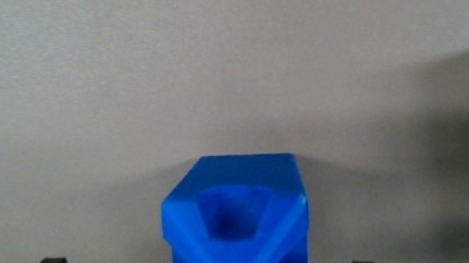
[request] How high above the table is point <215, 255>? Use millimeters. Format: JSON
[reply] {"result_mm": 86}
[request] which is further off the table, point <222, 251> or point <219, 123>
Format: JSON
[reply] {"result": "point <222, 251>"}
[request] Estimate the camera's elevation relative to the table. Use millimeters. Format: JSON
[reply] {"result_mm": 223}
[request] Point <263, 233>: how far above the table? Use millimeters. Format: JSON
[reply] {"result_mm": 81}
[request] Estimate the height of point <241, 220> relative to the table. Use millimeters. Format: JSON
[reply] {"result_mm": 76}
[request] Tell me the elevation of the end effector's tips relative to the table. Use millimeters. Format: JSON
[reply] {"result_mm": 70}
